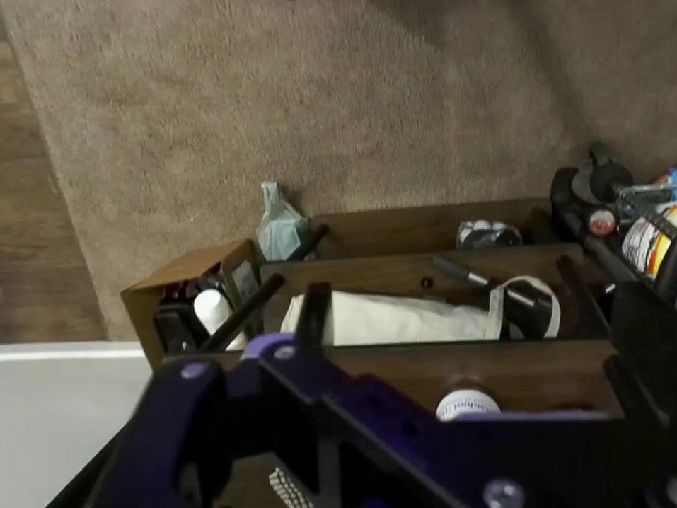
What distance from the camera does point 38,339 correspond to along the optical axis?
179.4cm

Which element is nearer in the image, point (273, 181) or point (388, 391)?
point (388, 391)

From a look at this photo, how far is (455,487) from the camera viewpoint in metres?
0.07

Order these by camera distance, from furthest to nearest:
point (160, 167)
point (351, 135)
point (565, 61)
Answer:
point (160, 167), point (351, 135), point (565, 61)

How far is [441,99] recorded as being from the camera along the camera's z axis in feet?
3.97

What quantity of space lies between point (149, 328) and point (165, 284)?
113 mm

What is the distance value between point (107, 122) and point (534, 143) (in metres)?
1.11

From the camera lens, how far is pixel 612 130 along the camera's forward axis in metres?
1.14

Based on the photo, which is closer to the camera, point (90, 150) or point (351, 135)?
point (351, 135)

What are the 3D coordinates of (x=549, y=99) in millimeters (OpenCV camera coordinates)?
(482, -354, 1153)

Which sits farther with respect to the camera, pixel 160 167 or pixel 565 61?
pixel 160 167

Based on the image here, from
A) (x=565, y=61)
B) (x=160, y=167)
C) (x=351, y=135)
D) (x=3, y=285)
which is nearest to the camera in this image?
(x=565, y=61)

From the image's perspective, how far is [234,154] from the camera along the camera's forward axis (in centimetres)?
139.1

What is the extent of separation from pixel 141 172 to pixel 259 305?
738 millimetres

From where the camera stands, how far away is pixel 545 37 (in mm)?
1113

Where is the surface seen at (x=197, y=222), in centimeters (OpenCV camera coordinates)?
(-39.2, -8.9, 149.3)

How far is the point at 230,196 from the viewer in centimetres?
143.7

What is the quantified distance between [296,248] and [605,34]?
2.835 ft

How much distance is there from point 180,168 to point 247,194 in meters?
0.20

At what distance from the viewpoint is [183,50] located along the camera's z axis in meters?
1.32

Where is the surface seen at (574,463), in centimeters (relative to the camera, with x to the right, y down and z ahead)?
(3.9, 3.5, 8.3)

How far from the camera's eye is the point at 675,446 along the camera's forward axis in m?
0.07

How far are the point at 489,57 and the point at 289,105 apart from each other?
0.49 metres
